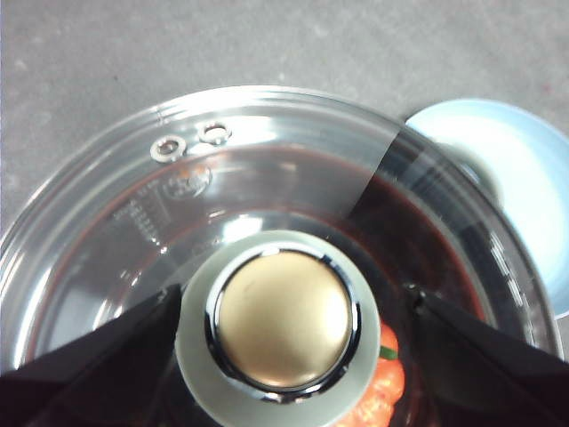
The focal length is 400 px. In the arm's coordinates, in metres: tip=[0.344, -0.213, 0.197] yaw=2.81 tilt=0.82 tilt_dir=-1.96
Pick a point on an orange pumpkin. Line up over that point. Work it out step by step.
Orange pumpkin: pixel (384, 388)
Going straight down, the gripper lands at: (291, 295)
Gap right in the image ≈ 0.051 m
Gap up in the image ≈ -0.024 m
Image right, in the arm's axes = (cos(yaw), sin(yaw)) = (cos(2.81), sin(2.81)) = (-0.946, 0.326)
Image up, in the arm's axes = (-sin(yaw), cos(yaw)) = (-0.326, -0.946)
Move = gap right * image right + gap up * image up = 0.051 * (-0.946, 0.326) + (-0.024) * (-0.326, -0.946) = (-0.040, 0.039) m
Goal = tip + move = (0.344, -0.213) + (-0.040, 0.039) = (0.304, -0.174) m
Length of the move = sqrt((-0.040)^2 + 0.039^2) = 0.056 m
Lined up already (within 0.02 m)? 0.056 >= 0.02, so no
